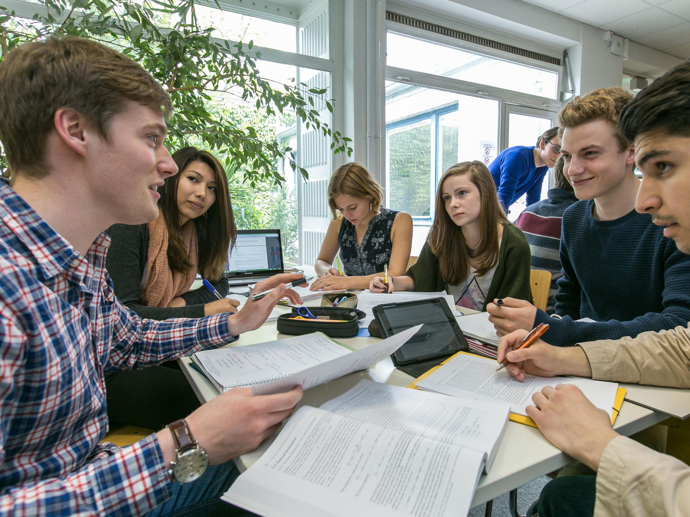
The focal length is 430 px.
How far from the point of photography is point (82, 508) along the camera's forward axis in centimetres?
53

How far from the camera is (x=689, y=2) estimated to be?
414 centimetres

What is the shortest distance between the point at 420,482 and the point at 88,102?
0.78 m

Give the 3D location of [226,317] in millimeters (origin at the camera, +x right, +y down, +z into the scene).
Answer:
(-312, 156, 1150)

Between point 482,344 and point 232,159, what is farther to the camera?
point 232,159

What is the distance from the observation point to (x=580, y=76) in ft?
16.0

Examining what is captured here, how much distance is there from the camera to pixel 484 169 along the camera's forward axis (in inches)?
80.9

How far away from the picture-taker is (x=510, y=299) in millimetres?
1112

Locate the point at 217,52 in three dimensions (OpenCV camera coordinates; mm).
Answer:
(-565, -917, 1925)

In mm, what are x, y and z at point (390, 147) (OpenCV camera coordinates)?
(430, -1045, 4040)

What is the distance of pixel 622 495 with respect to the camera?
596mm

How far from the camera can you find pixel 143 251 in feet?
5.12

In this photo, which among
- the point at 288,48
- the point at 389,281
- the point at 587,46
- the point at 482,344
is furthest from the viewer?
the point at 587,46

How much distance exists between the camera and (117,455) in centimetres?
58

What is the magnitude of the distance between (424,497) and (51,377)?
0.53 metres

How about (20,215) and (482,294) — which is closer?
(20,215)

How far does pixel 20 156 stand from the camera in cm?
71

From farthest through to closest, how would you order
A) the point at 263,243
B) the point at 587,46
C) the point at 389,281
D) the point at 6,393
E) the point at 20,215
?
the point at 587,46 > the point at 263,243 > the point at 389,281 > the point at 20,215 > the point at 6,393

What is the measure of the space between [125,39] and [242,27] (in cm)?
182

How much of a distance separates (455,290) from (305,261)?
2195mm

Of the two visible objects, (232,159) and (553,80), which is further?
(553,80)

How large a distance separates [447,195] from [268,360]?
1320mm

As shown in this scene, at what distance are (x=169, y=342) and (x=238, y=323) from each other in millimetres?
169
